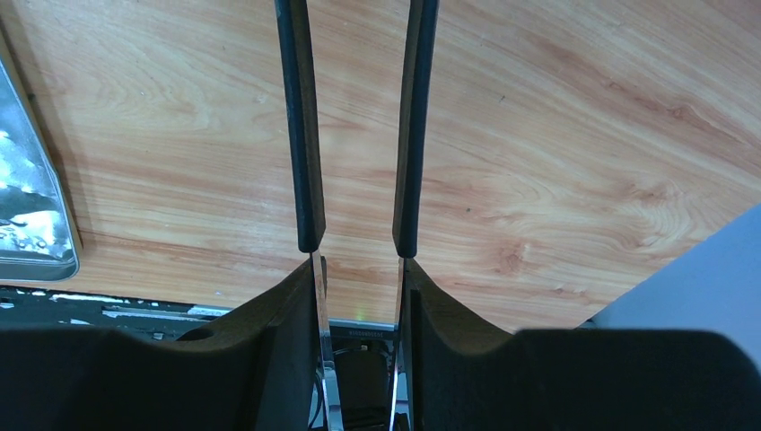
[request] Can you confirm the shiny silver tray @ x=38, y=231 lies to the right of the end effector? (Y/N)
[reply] N
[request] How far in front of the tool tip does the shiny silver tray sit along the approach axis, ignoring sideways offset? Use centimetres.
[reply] About 5.1 cm
